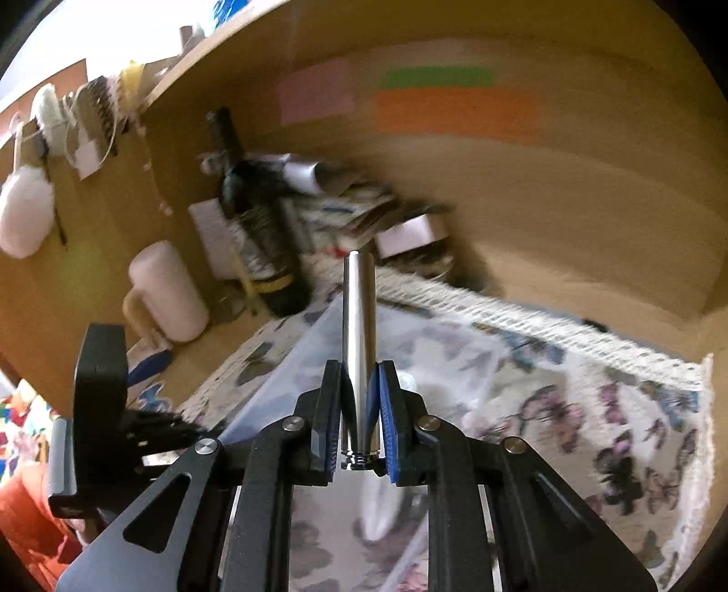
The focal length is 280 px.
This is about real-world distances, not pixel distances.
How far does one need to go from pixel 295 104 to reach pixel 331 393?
17.56 inches

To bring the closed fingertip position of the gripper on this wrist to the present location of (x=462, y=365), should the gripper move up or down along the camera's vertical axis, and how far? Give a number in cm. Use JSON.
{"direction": "down", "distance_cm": 2.9}

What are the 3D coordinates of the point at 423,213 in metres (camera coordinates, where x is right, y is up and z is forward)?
(0.079, 0.107, 0.318)

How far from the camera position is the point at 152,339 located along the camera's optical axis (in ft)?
1.089

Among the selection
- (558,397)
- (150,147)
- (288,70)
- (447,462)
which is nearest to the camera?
(447,462)

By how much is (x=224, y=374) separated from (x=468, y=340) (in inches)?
11.62

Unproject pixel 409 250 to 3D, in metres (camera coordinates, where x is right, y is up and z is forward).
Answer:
(0.067, 0.067, 0.351)

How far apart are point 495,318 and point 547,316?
6.5 centimetres

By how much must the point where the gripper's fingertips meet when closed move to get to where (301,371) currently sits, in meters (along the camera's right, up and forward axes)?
(-0.062, -0.040, 0.172)

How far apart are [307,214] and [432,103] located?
21.0 centimetres

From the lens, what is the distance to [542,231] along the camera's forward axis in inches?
11.33

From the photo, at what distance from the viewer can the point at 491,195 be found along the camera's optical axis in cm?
30.3

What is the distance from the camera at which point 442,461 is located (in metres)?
0.061

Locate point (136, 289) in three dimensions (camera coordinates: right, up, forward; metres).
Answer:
(-0.302, 0.017, 0.298)

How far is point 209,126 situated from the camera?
9.44 inches

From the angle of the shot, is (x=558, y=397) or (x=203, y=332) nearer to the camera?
(x=558, y=397)

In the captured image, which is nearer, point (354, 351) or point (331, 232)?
point (354, 351)

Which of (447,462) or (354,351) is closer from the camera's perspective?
(447,462)

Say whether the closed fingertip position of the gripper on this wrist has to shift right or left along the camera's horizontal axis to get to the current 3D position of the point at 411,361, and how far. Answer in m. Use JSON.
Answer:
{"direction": "right", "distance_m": 0.056}

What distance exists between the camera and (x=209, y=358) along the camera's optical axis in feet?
1.173

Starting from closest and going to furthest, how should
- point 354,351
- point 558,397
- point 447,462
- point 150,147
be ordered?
1. point 447,462
2. point 354,351
3. point 558,397
4. point 150,147

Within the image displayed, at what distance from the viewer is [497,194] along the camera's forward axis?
29.8cm

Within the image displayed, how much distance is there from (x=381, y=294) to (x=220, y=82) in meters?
0.421

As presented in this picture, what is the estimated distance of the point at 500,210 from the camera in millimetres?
307

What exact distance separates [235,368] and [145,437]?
18.1cm

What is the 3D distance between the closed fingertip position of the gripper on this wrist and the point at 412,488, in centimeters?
14.1

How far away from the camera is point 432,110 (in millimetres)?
272
